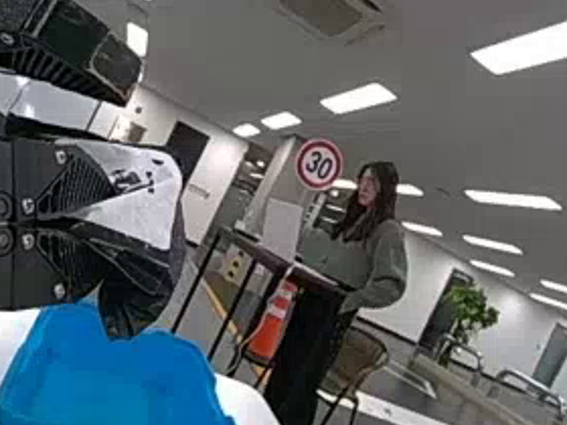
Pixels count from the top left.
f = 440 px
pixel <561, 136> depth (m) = 3.6
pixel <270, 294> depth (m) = 1.8
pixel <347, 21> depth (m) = 3.3
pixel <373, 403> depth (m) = 4.2
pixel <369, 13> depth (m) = 3.1
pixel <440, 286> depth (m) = 7.6
